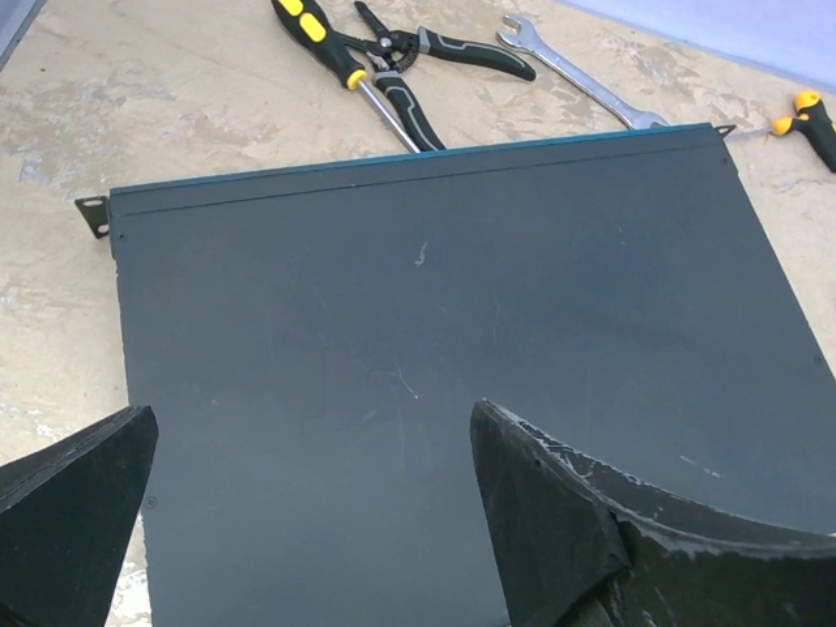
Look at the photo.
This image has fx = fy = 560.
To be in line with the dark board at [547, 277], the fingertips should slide 14.1 cm right.
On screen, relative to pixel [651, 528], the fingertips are higher.
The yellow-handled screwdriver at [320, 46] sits 37.0 cm from the gripper's fingertips.
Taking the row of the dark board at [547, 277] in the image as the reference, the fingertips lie below it.
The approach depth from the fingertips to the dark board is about 18.4 cm.
